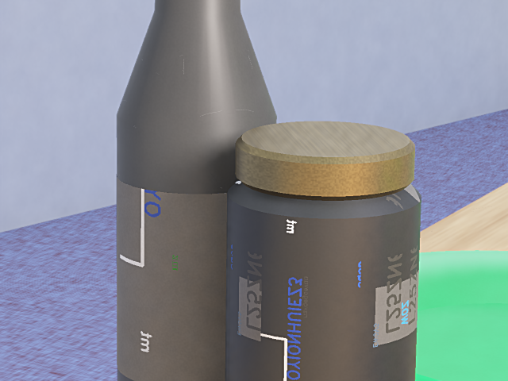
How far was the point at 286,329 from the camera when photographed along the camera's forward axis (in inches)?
28.03

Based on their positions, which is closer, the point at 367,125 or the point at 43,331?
the point at 367,125

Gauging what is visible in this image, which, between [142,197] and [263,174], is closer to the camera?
[263,174]

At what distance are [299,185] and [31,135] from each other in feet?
10.396

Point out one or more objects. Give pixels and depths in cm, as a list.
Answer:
- jar [322, 254]: 70.3 cm

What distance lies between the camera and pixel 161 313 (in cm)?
77.5

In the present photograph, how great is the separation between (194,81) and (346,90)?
148.20 inches

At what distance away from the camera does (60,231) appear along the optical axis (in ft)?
12.589

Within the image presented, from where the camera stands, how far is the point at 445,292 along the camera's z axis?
1022 millimetres

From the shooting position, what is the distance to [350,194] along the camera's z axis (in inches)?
27.63

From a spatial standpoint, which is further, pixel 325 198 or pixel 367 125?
pixel 367 125

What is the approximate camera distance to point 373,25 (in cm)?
454.5

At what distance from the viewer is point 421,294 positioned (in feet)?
3.338

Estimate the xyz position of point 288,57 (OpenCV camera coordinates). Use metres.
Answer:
(0.072, -0.275, 4.349)

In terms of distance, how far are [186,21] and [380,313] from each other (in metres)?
0.132

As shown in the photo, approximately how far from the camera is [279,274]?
0.709 m

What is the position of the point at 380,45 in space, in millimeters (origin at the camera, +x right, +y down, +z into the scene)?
(276, -316, 4575)

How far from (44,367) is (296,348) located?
240.2 cm
